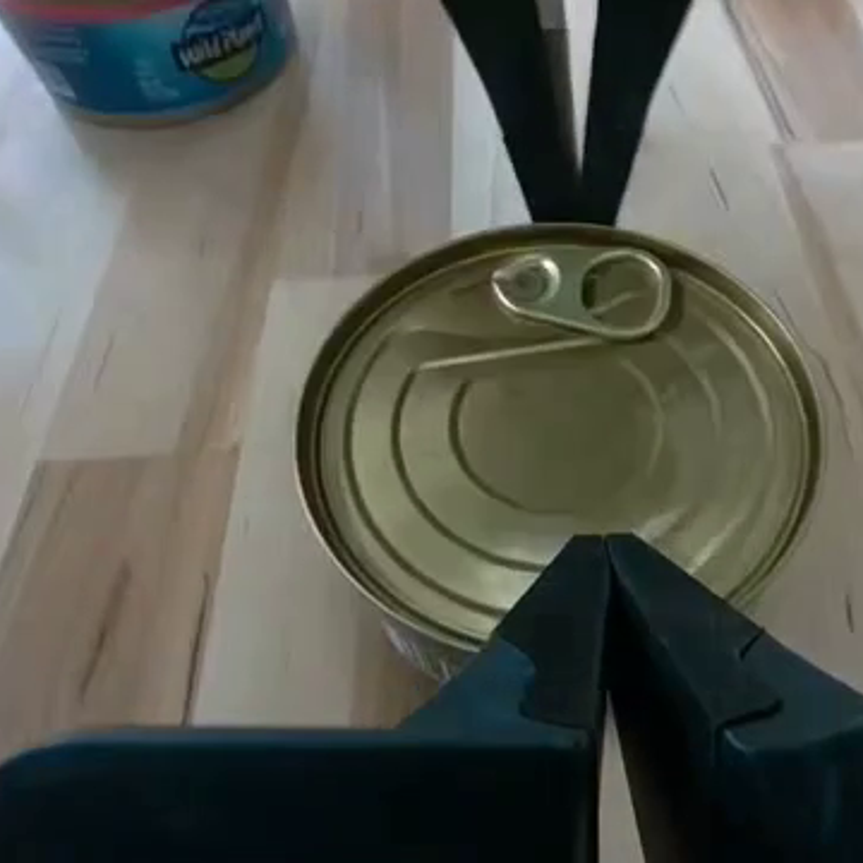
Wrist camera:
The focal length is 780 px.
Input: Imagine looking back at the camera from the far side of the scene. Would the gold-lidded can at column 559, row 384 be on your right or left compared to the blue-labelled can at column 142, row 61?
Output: left
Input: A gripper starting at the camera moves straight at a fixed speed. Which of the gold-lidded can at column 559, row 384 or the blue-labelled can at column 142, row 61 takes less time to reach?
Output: the gold-lidded can
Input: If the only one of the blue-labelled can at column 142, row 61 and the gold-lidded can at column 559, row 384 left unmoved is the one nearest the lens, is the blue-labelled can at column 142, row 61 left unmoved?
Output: no
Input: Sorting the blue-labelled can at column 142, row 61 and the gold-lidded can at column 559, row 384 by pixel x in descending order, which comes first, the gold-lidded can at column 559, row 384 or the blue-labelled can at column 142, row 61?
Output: the gold-lidded can
